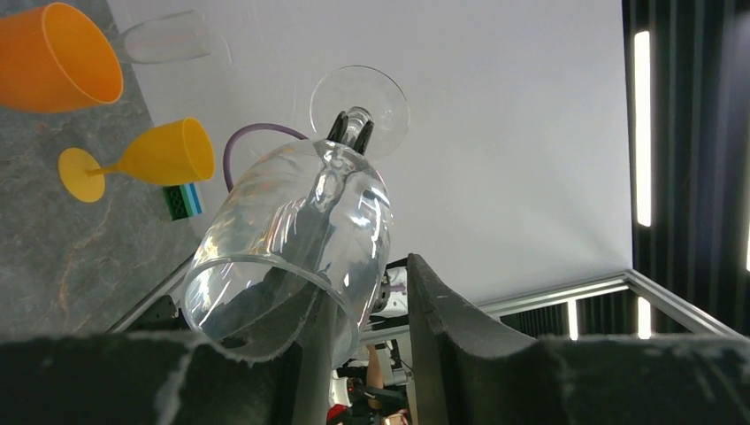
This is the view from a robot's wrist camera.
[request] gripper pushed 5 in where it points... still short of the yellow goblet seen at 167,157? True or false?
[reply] true
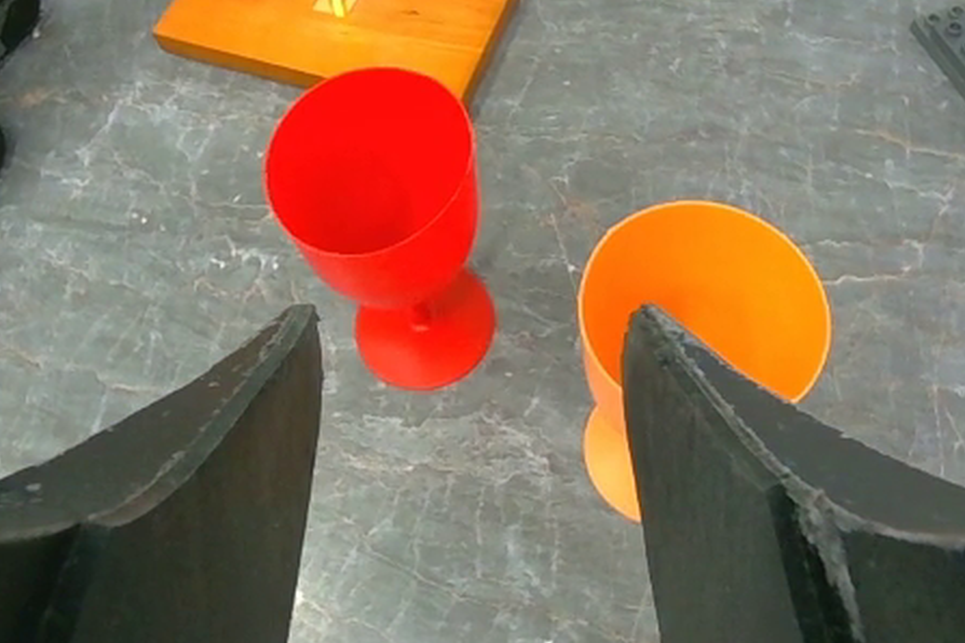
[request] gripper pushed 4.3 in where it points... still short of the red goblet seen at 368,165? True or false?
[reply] true
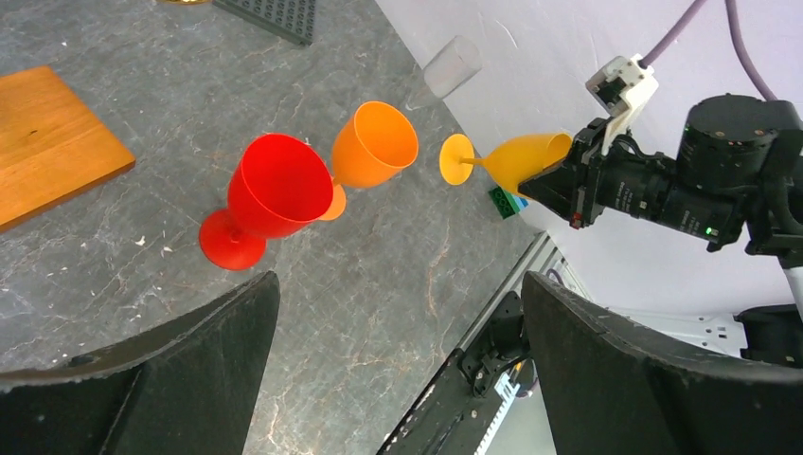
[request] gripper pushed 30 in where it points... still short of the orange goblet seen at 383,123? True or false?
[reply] false
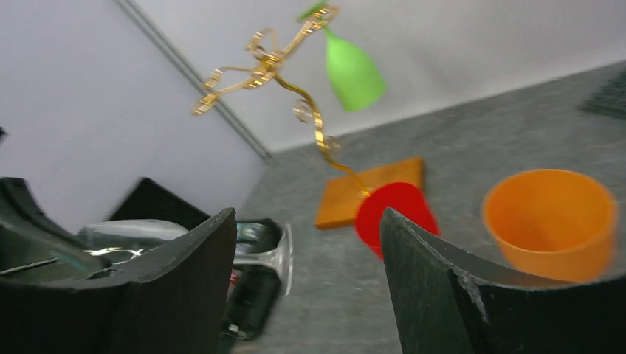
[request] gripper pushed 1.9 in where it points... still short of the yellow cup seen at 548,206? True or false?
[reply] true
